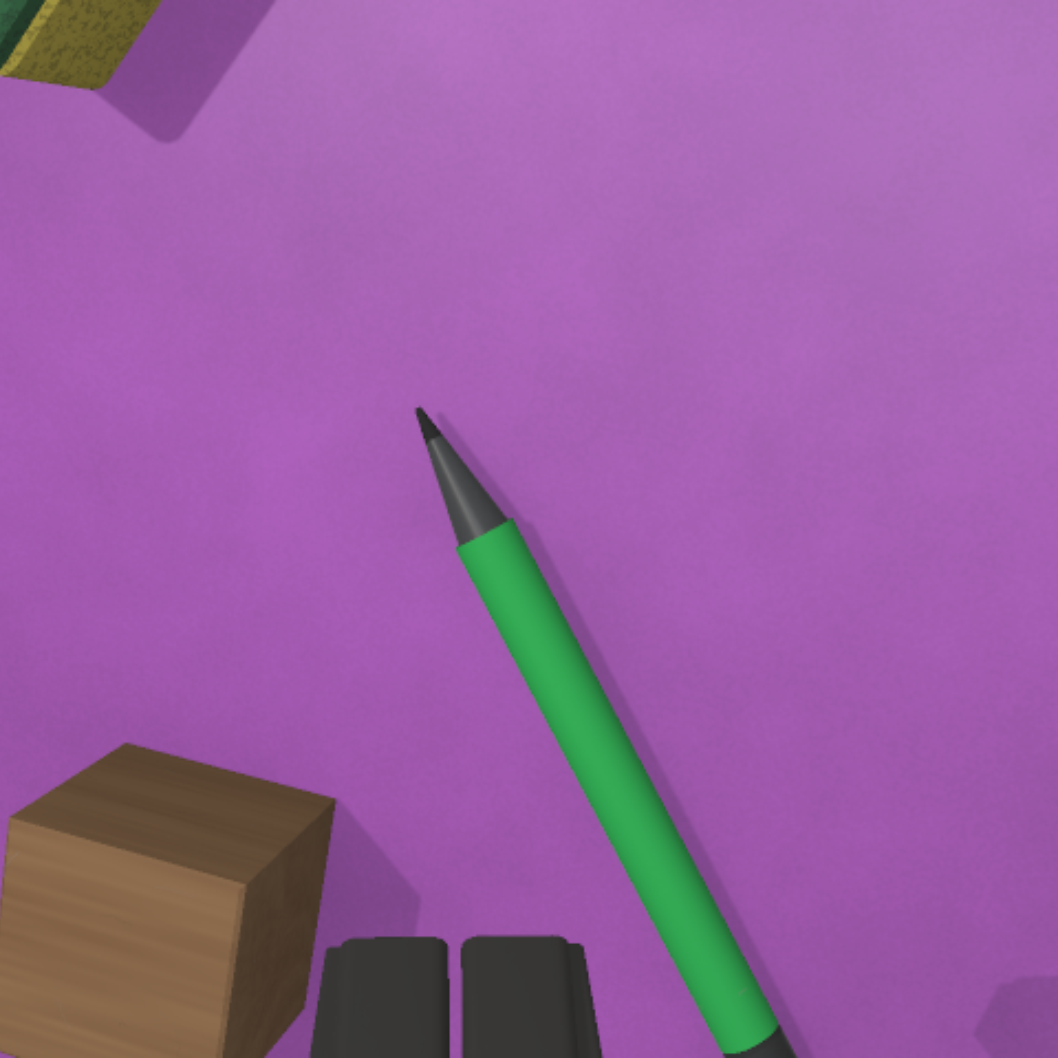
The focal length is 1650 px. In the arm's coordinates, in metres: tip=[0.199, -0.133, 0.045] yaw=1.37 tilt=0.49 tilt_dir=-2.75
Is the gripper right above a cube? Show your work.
Cube: at (157, 913)
Spot straight below the gripper: (661, 660)
Error right in the image ≈ -0.065 m
Error up in the image ≈ -0.032 m
Image right, in the arm's axes = (cos(yaw), sin(yaw)) = (cos(1.37), sin(1.37)) = (0.199, 0.980)
Image up, in the arm's axes = (-sin(yaw), cos(yaw)) = (-0.980, 0.199)
Move = error right × image right + error up × image up = -0.065 × (0.199, 0.980) + (-0.032) × (-0.980, 0.199) = (0.018, -0.070) m
Goal = tip + move = (0.199, -0.133) + (0.018, -0.070) = (0.217, -0.203) m
Distance to move = √(0.018² + (-0.070)²) = 0.072 m
Lined up (within 0.02 m)? 0.072 ≥ 0.02, so no
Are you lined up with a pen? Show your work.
Pen: at (605, 763)
Spot straight below the gripper: (661, 660)
Error right in the image ≈ -0.006 m
Error up in the image ≈ -0.014 m
Image right, in the arm's axes = (cos(yaw), sin(yaw)) = (cos(1.37), sin(1.37)) = (0.199, 0.980)
Image up, in the arm's axes = (-sin(yaw), cos(yaw)) = (-0.980, 0.199)
Move = error right × image right + error up × image up = -0.006 × (0.199, 0.980) + (-0.014) × (-0.980, 0.199) = (0.013, -0.009) m
Goal = tip + move = (0.199, -0.133) + (0.013, -0.009) = (0.212, -0.142) m
Distance to move = √(0.013² + (-0.009)²) = 0.016 m
Lined up (within 0.02 m)? 0.016 < 0.02, so yes
